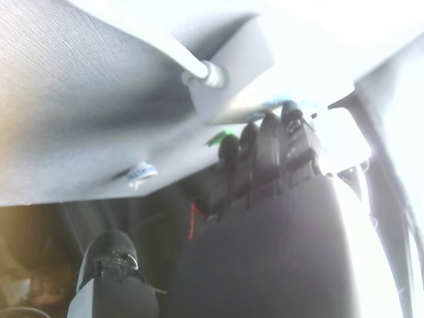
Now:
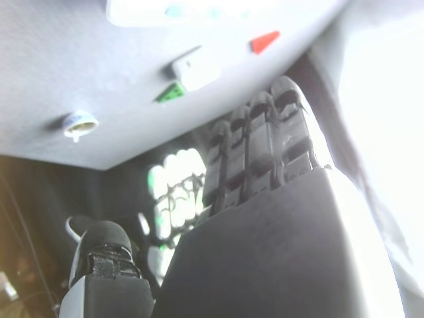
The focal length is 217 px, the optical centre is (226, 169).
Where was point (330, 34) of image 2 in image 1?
[382, 71]
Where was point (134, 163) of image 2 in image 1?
[173, 189]
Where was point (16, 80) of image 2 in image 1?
[98, 154]
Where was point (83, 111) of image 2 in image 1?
[145, 163]
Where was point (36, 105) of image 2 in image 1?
[109, 165]
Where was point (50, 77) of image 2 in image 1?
[127, 146]
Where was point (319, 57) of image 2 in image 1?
[368, 94]
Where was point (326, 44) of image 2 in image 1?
[377, 81]
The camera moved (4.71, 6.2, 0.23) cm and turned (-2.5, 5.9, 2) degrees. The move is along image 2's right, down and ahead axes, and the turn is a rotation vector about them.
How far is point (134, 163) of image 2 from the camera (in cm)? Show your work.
Same point in image 1: (173, 189)
Lens distortion: small
Without the rotation = (173, 189) rotated by (2.5, -5.9, -2) degrees = (149, 182)
Disparity in y = 182 − 163 = 19 px
Pixels from centre = 182 − 169 = 13 px
Depth = (focal length × move down − pixels from centre × move ahead) ÷ disparity = (217 × 6.2 − 13 × 0.23) ÷ 19 = (1345.4 − 2.99) ÷ 19 = 1342.41 ÷ 19 = 70.7 cm
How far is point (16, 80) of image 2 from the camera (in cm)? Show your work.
Same point in image 1: (98, 154)
Lens distortion: too large to triangulate
Estimated depth ≈ 19.3 cm
